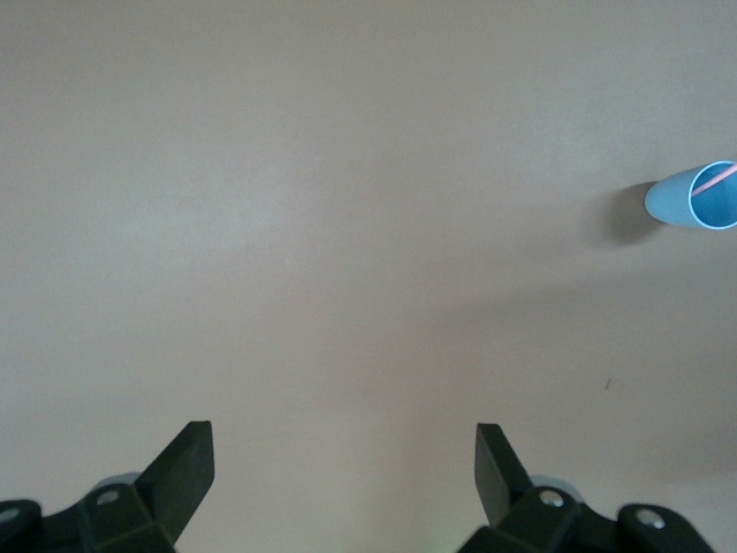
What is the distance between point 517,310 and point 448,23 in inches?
15.61

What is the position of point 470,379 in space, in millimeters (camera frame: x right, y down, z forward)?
(141, 141, 642)

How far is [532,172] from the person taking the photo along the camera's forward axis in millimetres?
606

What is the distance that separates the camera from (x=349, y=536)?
2.205ft

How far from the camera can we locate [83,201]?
1.995 ft

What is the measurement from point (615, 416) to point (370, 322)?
387mm

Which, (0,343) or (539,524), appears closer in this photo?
(539,524)

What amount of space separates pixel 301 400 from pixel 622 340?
0.470 metres

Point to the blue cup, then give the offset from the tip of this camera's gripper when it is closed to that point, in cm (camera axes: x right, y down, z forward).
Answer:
[679, 197], offset (38.0, -16.3, 36.6)

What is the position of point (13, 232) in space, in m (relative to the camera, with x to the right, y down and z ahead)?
(-0.497, -0.068, 0.613)

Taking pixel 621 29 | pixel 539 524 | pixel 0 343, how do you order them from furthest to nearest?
1. pixel 0 343
2. pixel 621 29
3. pixel 539 524

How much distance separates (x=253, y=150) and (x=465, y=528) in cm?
63.1

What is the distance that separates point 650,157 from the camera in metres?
0.604

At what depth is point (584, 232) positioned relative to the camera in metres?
0.616

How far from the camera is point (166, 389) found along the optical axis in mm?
642

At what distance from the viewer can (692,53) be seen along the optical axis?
1.927 feet

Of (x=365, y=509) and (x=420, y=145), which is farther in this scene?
(x=365, y=509)

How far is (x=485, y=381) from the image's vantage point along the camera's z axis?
2.108ft

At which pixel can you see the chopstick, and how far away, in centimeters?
(716,179), 54.3 centimeters
